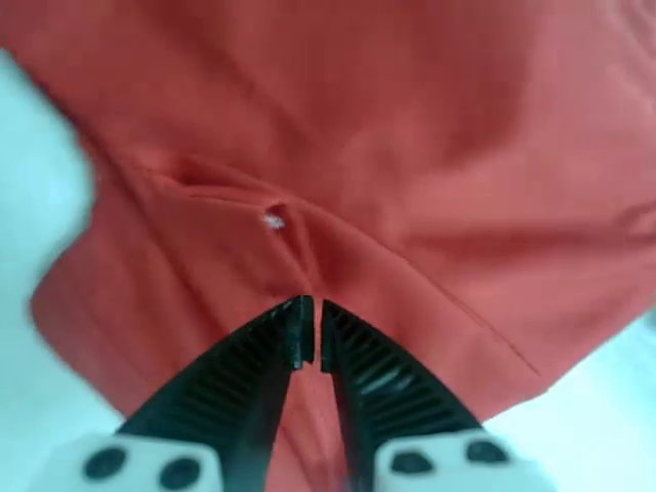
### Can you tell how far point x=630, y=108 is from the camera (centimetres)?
14.4 cm.

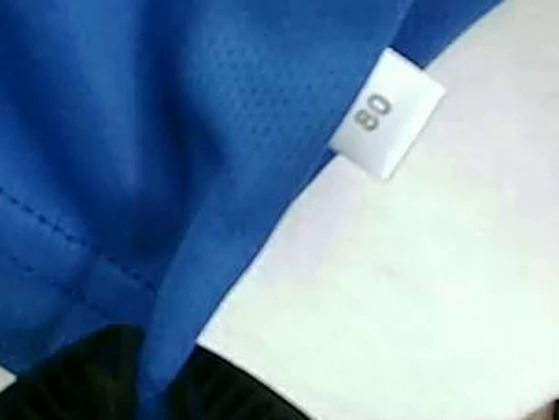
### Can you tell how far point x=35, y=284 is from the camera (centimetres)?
13.3 cm.

